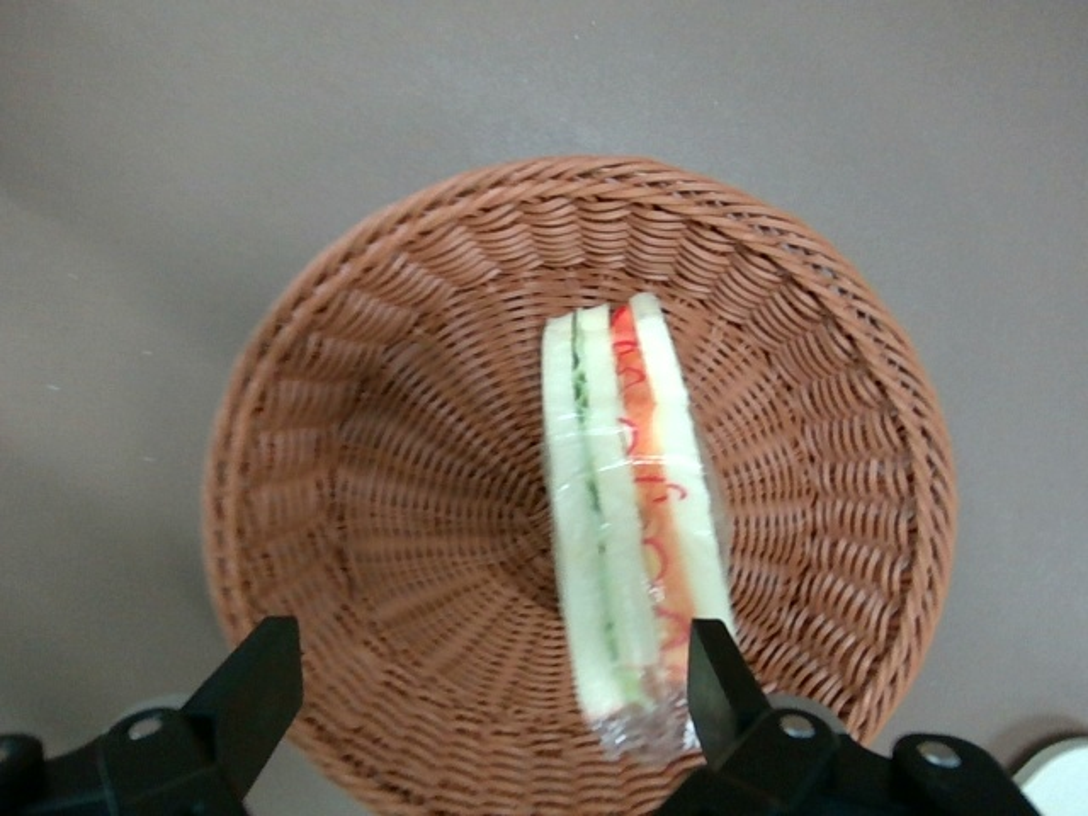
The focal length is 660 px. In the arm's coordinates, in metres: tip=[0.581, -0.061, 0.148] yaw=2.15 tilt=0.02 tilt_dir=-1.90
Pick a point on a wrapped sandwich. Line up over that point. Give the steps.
Wrapped sandwich: pixel (628, 527)
Spot straight below the gripper: (523, 490)
Offset right in the picture ≈ 0.037 m
Offset up in the picture ≈ 0.011 m (as if seen from straight overhead; perspective puts the point's pixel below the landing spot)
Picture right, in the arm's axes = (cos(yaw), sin(yaw)) = (cos(2.15), sin(2.15)) = (-0.547, 0.837)
Picture up, in the arm's axes = (-sin(yaw), cos(yaw)) = (-0.837, -0.547)
Move = offset right · picture right + offset up · picture up = 0.037 · (-0.547, 0.837) + 0.011 · (-0.837, -0.547) = (-0.029, 0.025) m
Goal = tip + move = (0.581, -0.061) + (-0.029, 0.025) = (0.552, -0.036) m
Length of the move = √((-0.029)² + 0.025²) = 0.038 m
Lined up before moving (within 0.02 m)? 0.038 ≥ 0.02, so no
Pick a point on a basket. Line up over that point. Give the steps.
Basket: pixel (342, 442)
Spot straight below the gripper: (523, 490)
Offset right in the picture ≈ -0.082 m
Offset up in the picture ≈ 0.021 m
Picture right, in the arm's axes = (cos(yaw), sin(yaw)) = (cos(2.15), sin(2.15)) = (-0.547, 0.837)
Picture up, in the arm's axes = (-sin(yaw), cos(yaw)) = (-0.837, -0.547)
Move = offset right · picture right + offset up · picture up = -0.082 · (-0.547, 0.837) + 0.021 · (-0.837, -0.547) = (0.027, -0.080) m
Goal = tip + move = (0.581, -0.061) + (0.027, -0.080) = (0.608, -0.141) m
Length of the move = √(0.027² + (-0.080)²) = 0.084 m
Lined up before moving (within 0.02 m)? 0.084 ≥ 0.02, so no
